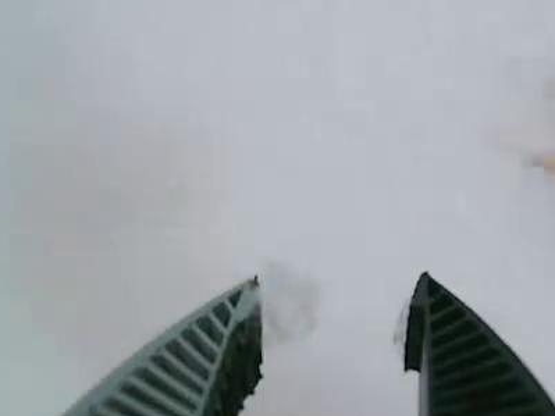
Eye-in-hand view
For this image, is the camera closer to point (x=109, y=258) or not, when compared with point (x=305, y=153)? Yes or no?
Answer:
No
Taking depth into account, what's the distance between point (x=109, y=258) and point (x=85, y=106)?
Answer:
74 millimetres
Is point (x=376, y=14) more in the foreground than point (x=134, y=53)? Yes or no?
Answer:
Yes
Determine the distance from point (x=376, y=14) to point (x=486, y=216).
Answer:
89 millimetres
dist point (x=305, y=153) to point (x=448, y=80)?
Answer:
65 millimetres
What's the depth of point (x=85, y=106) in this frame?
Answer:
295 millimetres
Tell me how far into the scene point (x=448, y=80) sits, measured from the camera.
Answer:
235 millimetres
